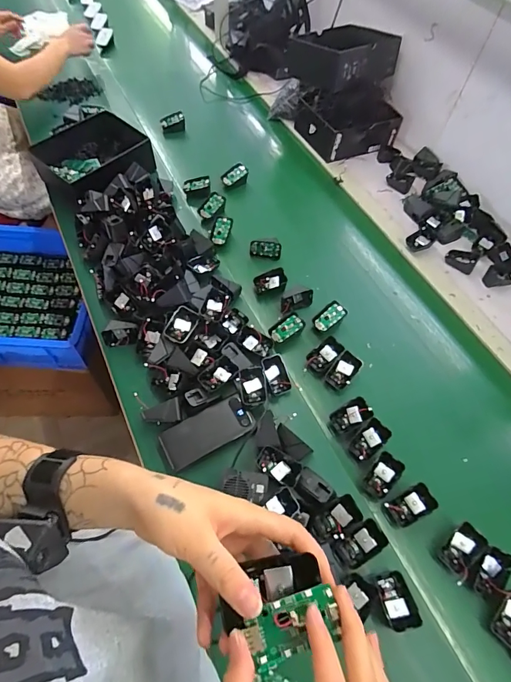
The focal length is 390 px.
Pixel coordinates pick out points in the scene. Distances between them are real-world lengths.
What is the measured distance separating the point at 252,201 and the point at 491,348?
65.6 centimetres

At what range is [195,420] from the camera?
0.666 meters

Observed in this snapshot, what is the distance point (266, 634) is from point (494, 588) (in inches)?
19.62

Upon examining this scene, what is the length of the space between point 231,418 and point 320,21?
1.416 m

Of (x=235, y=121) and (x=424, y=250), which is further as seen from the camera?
(x=235, y=121)

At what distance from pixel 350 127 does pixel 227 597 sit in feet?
3.694

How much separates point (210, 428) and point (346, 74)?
97.8cm

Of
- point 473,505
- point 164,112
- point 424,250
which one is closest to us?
point 473,505

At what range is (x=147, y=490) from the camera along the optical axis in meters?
0.287

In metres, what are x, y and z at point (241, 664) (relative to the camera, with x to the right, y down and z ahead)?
(-0.008, 0.192, 0.234)

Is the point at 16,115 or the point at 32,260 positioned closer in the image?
the point at 32,260

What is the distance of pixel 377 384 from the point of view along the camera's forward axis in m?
0.767

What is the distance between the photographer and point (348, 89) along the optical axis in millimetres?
1049

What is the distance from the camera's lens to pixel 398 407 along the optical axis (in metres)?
0.761

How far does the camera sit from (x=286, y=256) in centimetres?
90.3

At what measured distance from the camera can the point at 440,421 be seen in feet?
2.487

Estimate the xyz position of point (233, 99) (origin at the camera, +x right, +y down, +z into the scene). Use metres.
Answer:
(-0.075, -0.821, 1.337)

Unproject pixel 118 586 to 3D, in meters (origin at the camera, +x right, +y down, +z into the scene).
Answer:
(-0.129, 0.231, 0.370)

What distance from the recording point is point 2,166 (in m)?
1.203

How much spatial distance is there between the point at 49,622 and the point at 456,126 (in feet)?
4.110

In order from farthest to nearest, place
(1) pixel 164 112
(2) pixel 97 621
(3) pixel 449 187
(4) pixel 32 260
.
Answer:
(1) pixel 164 112 → (4) pixel 32 260 → (3) pixel 449 187 → (2) pixel 97 621

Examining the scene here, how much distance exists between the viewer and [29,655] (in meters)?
0.209

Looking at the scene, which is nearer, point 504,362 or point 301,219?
point 504,362
